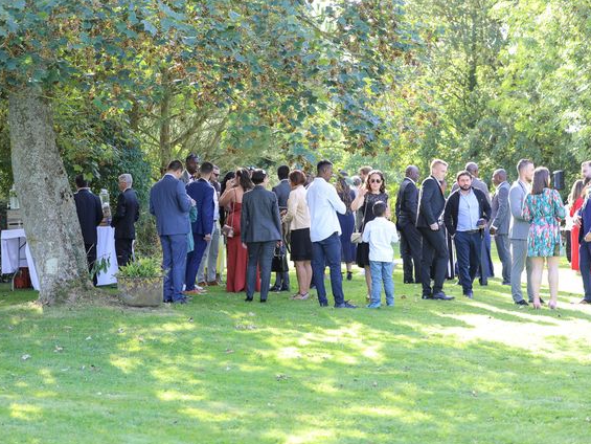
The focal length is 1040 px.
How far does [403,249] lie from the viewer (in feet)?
63.6

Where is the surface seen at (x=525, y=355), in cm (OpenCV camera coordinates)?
(239, 138, 1075)

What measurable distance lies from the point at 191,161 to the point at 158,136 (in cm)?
1096

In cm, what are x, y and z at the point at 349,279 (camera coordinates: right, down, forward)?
(106, 111, 2029)

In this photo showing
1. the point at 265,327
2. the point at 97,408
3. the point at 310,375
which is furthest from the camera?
the point at 265,327

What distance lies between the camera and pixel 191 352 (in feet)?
35.9

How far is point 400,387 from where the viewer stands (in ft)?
29.7

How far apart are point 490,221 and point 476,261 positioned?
4.36 ft

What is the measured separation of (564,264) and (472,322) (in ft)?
41.3

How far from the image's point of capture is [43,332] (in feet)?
40.5

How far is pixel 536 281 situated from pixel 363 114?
12.4 feet

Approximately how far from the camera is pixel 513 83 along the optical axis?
39.1 meters

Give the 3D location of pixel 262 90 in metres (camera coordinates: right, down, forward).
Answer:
(-0.43, -1.70, 13.44)

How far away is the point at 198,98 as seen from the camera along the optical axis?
13643 millimetres

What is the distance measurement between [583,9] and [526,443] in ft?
78.5

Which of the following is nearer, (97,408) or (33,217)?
(97,408)

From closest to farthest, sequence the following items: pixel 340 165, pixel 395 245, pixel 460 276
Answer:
pixel 460 276
pixel 340 165
pixel 395 245

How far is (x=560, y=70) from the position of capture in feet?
99.0

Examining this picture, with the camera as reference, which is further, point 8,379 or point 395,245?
point 395,245

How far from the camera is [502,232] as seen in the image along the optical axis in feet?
60.2

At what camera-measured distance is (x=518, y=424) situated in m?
7.71

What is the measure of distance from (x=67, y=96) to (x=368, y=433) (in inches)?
453
